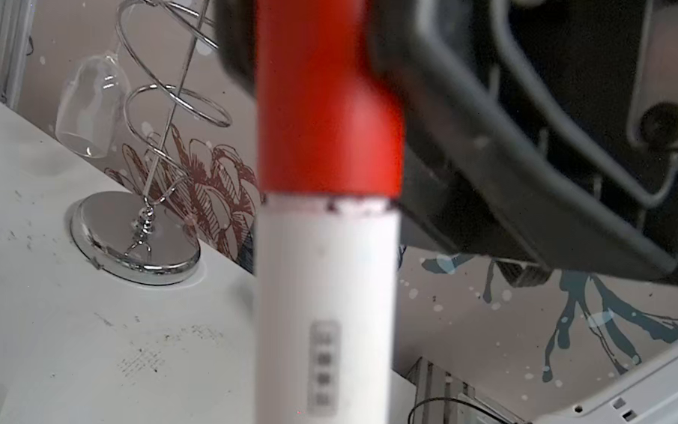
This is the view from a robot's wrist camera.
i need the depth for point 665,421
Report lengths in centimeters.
36.6 cm

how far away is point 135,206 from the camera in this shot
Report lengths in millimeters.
621 mm

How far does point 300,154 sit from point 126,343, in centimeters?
46.7 cm

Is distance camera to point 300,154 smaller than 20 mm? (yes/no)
No

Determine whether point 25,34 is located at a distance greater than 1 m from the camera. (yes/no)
No

